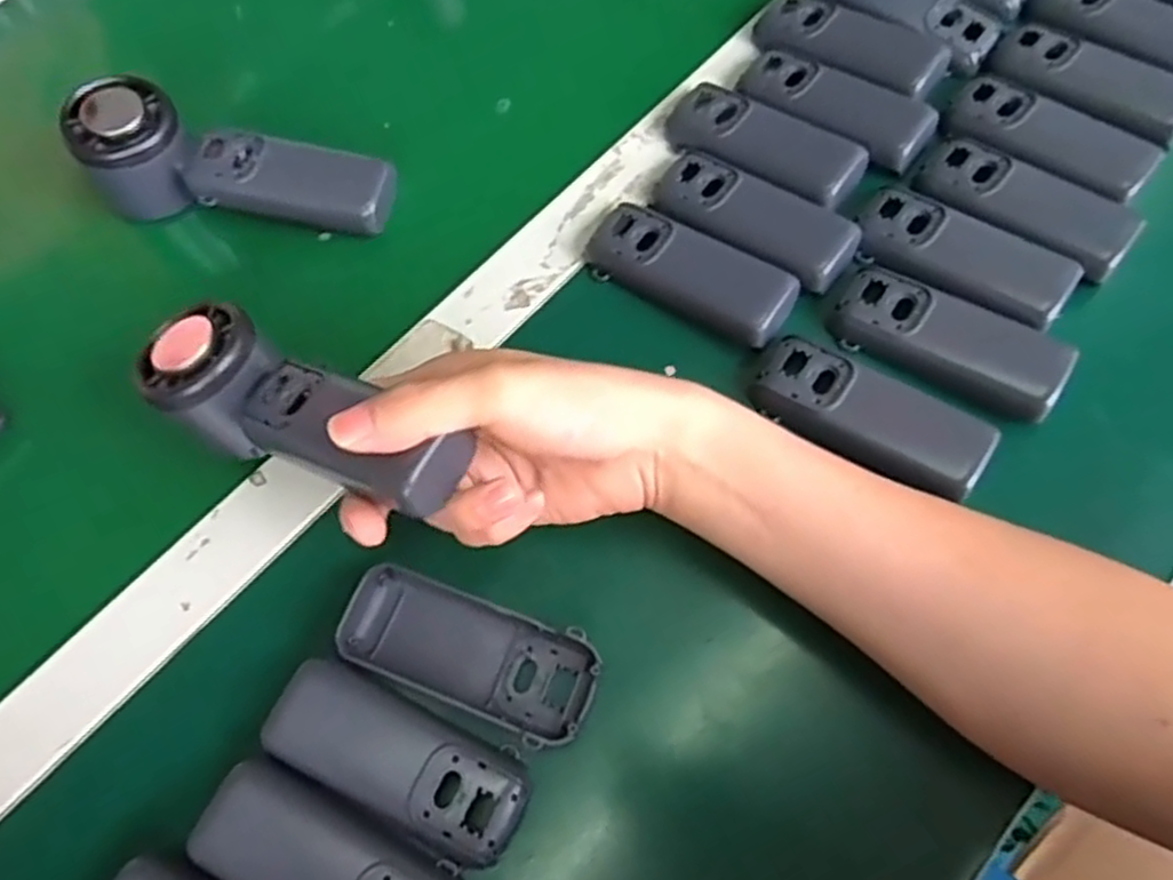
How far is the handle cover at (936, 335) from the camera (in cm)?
39.1
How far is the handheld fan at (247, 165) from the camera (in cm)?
43.8
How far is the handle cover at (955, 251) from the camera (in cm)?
40.4
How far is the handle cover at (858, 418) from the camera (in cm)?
37.7
